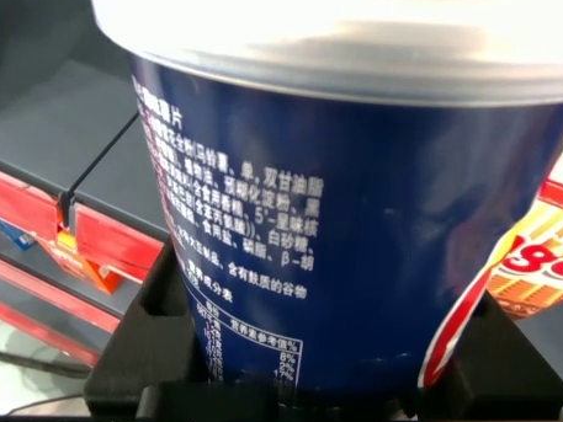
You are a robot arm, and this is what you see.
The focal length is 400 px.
Depth-wise, the point at <17, 154> or the point at <155, 367>: which comes first?

The point at <155, 367>.

Which is the closer of the two, the point at <123, 84> or the point at <4, 158>?

The point at <4, 158>.

which is deeper the point at <559, 361> or the point at <11, 115>

The point at <11, 115>.

